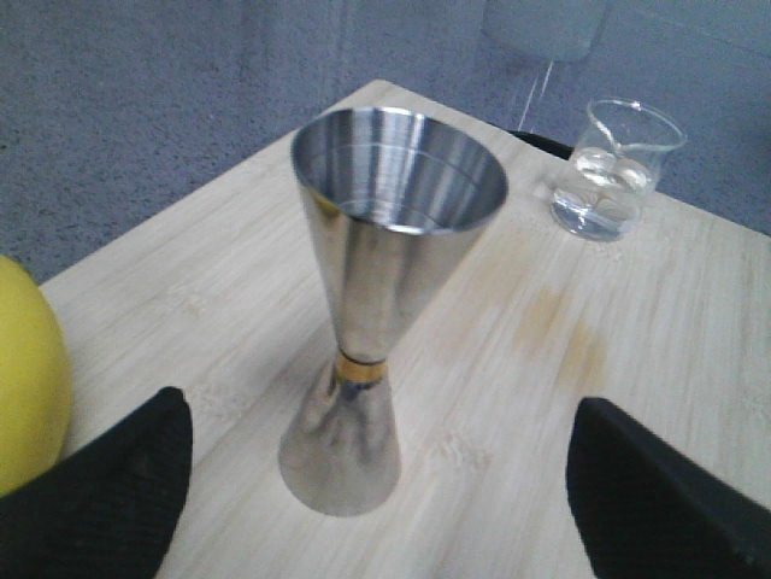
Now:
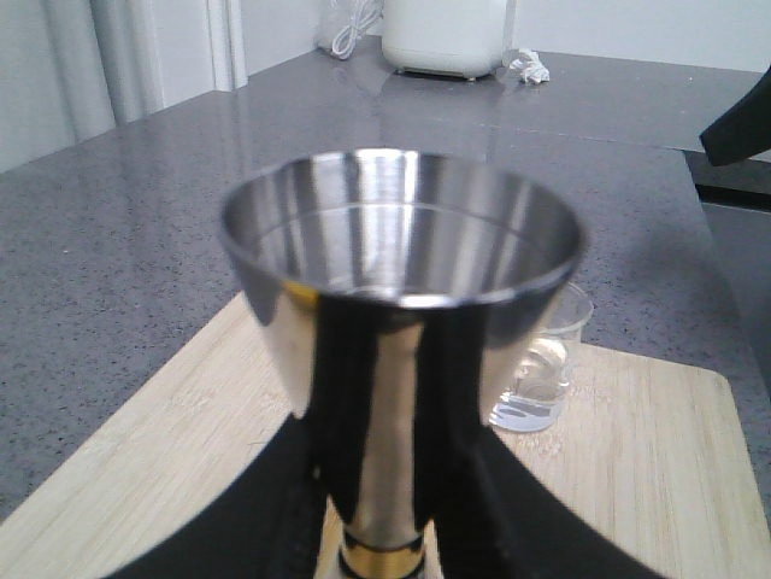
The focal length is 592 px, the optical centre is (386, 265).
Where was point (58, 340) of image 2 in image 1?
[205, 97]
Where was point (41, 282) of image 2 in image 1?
[187, 50]
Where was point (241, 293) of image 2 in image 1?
[362, 91]
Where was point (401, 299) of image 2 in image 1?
moved
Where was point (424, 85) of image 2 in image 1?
out of view
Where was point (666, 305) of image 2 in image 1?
[741, 187]
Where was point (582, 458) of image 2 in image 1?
[638, 267]
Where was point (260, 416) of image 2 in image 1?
hidden
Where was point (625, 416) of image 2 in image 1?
[683, 249]
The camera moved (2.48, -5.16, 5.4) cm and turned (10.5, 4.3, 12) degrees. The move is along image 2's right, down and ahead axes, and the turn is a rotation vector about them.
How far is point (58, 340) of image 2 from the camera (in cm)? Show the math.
Match in image 1: (205, 97)
Lens distortion: small
Corrected for the turn = (205, 97) rotated by (-10.5, -4.3, -12) degrees = (141, 251)
Disparity in y = 251 - 340 = -89 px
Pixels from centre = 251 - 265 = -14 px
Depth = (focal length * move down - pixels from centre * move ahead) / disparity = (592 * (-5.16) - (-14) * 5.4) / (-89) = (-3054.72 - (-75.6)) / (-89) = -2979.12 / (-89) = 33.5 cm
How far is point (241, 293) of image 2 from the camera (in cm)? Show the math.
Match in image 1: (362, 91)
Lens distortion: small
Corrected for the turn = (362, 91) rotated by (-10.5, -4.3, -12) degrees = (295, 215)
Disparity in y = 215 - 293 = -78 px
Pixels from centre = 215 - 265 = -50 px
Depth = (focal length * move down - pixels from centre * move ahead) / disparity = (592 * (-5.16) - (-50) * 5.4) / (-78) = (-3054.72 - (-270)) / (-78) = -2784.72 / (-78) = 35.7 cm
